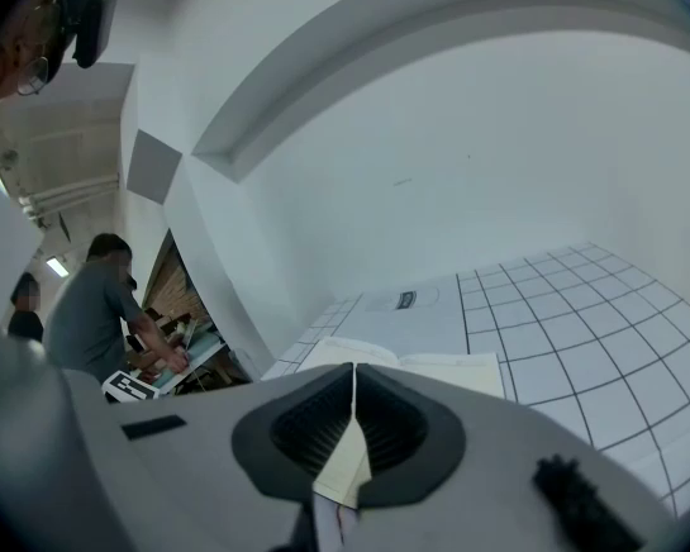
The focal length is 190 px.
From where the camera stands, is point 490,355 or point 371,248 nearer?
point 490,355

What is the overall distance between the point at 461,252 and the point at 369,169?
325mm

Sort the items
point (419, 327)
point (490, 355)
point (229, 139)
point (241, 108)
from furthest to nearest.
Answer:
point (229, 139)
point (241, 108)
point (419, 327)
point (490, 355)

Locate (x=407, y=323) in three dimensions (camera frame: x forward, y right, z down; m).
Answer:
(0.373, 0.126, 0.098)

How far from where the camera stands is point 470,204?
0.383 m

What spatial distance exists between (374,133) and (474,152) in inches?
9.69

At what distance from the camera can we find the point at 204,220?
1.771 feet

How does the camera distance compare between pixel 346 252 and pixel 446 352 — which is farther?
pixel 346 252

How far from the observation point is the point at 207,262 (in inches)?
24.81

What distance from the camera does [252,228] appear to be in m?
0.682

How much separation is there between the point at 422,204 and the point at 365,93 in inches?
12.85

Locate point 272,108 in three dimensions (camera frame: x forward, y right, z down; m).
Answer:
(0.471, -0.241, -0.534)

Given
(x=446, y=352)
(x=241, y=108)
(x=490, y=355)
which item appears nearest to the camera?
(x=490, y=355)

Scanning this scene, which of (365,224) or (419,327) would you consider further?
(365,224)

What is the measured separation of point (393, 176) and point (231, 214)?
56.5cm

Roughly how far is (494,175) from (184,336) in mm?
1506

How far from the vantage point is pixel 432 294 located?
43.2cm

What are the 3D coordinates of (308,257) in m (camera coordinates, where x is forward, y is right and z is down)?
(0.657, -0.128, -0.063)

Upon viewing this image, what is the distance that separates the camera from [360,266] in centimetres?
58.6

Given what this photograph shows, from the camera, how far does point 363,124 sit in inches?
15.85

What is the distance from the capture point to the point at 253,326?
634mm

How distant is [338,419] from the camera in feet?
0.285

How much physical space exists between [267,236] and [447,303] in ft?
2.122
